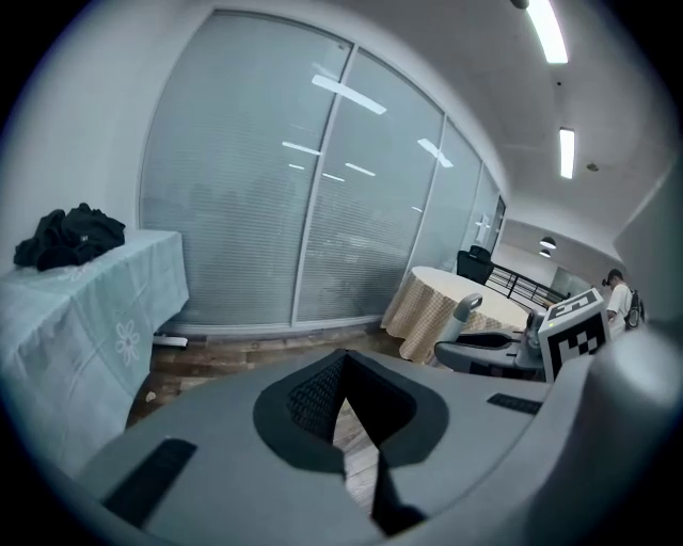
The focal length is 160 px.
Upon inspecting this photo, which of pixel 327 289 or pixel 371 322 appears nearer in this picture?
pixel 327 289

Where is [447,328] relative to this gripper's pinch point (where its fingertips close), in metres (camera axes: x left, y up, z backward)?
(-0.127, -0.022, -0.073)

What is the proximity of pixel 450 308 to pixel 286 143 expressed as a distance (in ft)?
4.24

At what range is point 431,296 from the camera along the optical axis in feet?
2.77

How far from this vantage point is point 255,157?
0.72m

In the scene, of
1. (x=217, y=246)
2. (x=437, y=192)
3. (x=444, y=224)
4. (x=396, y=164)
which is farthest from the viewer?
(x=444, y=224)

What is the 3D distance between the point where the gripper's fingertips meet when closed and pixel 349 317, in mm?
1489

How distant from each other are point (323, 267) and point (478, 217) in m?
2.51

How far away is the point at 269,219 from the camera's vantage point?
35.60 inches

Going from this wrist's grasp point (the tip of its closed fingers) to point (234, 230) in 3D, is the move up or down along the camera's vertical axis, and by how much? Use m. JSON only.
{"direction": "up", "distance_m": 0.293}

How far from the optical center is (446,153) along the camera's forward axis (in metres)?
1.27

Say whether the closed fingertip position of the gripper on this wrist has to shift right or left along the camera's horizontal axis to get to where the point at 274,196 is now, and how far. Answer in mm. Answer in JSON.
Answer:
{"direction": "left", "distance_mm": 412}

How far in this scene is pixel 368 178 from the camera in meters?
1.07

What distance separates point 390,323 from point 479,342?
1017mm

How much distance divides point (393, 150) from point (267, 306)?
1524mm

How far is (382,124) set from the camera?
0.93 m

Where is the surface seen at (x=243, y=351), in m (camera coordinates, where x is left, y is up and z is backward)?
(0.690, -0.558, -0.956)

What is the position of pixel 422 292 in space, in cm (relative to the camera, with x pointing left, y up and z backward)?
(-48.0, -13.1, -92.5)

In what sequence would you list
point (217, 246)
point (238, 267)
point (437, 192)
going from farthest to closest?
1. point (437, 192)
2. point (238, 267)
3. point (217, 246)

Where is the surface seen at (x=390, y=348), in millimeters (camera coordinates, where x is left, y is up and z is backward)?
(-428, -704, -1368)

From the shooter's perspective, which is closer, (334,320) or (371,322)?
(334,320)

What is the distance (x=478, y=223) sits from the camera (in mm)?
2067

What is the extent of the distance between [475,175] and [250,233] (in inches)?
104.80

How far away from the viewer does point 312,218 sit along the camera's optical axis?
101.7 centimetres

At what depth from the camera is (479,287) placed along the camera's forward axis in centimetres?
117.5

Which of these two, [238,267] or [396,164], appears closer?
[238,267]

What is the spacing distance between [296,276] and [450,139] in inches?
80.72
